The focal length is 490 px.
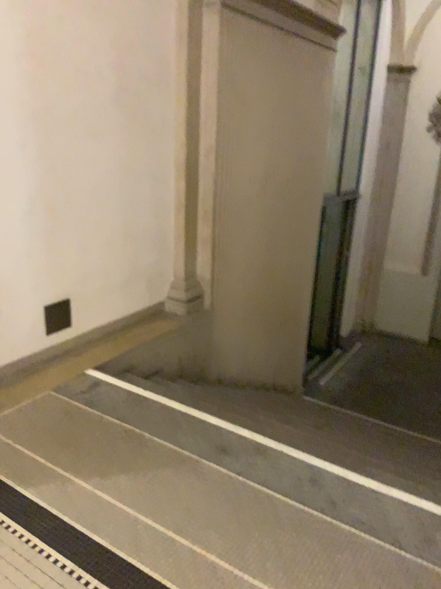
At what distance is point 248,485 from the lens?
2191mm

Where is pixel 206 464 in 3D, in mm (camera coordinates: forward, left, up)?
(2314, 69, -808)

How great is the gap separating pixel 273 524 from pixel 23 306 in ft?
6.42

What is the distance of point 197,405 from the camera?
9.72ft

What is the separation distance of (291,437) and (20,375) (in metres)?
1.73

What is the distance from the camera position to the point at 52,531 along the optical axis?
1.90 m

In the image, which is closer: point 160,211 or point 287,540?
point 287,540

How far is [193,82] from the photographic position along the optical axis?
3779 mm

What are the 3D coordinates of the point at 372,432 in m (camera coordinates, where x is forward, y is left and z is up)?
(4.03, -1.24, -1.15)

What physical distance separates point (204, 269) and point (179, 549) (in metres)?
2.67

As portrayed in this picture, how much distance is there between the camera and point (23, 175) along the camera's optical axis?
2822 mm

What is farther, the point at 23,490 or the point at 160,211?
the point at 160,211

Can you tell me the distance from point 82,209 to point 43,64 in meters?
0.88

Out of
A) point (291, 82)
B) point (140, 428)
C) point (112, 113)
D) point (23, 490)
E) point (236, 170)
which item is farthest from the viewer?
point (291, 82)

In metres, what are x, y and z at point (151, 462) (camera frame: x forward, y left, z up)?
(2.32, 0.33, -0.80)

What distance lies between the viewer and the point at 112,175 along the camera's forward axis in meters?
3.43

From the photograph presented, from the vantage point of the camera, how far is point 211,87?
12.4ft

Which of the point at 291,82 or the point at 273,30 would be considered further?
the point at 291,82

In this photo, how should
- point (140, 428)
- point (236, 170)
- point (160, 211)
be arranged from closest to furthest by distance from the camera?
1. point (140, 428)
2. point (160, 211)
3. point (236, 170)

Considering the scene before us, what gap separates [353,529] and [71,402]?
64.0 inches

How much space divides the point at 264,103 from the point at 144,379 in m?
2.65

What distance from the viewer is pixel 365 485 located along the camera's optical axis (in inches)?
87.6

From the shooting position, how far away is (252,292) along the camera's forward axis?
4.93m
